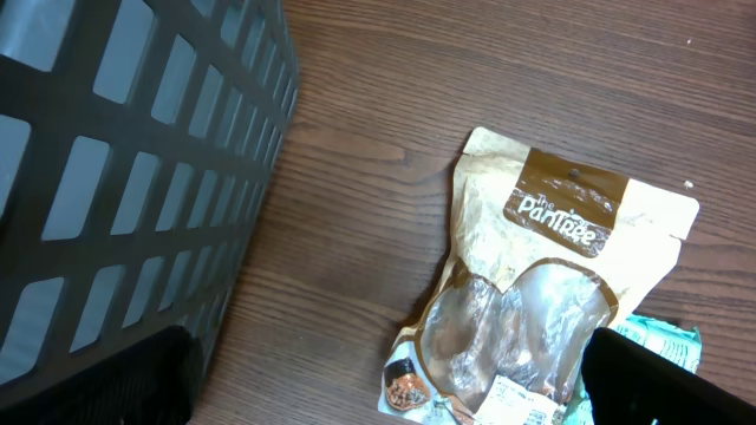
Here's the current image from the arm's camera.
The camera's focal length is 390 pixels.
Q1. So how far away from us is the snack pouch at pixel 568,231 in this picture in cm? No need to be exact. Tell me briefly.
A1. It's roughly 26 cm from the lens.

Q2. Find the true width of the label at pixel 565,198. Measure in cm. No need to be exact. Tell me briefly.
A2. 7 cm, roughly.

Q3. What is the depth value of the label at pixel 565,198 in cm? No need to be exact. Tell me briefly.
A3. Its depth is about 26 cm.

Q4. How far is the snack pouch at pixel 568,231 located from the label at pixel 565,198 in cm? No need to be exact. Tell me briefly.
A4. That's roughly 2 cm.

